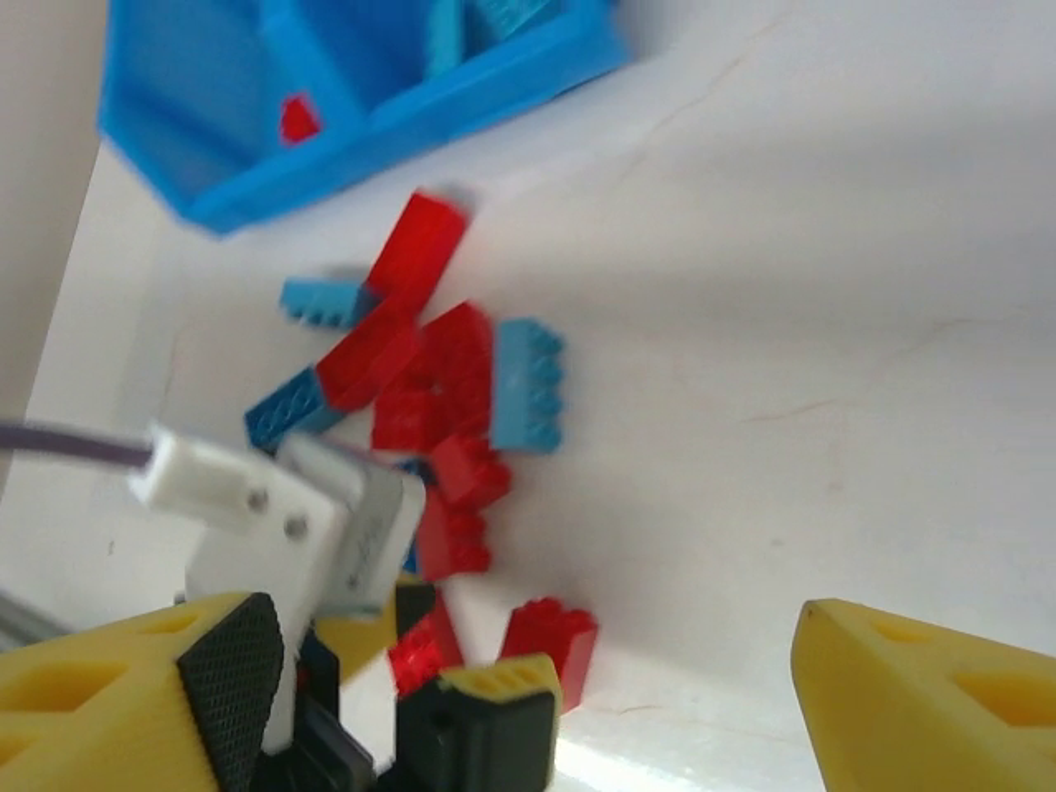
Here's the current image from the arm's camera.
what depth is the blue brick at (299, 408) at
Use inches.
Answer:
15.3in
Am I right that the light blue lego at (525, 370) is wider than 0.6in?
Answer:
Yep
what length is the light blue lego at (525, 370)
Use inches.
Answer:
2.5in
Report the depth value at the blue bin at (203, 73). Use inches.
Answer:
18.0in
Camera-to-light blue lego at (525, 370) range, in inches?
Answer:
12.2in
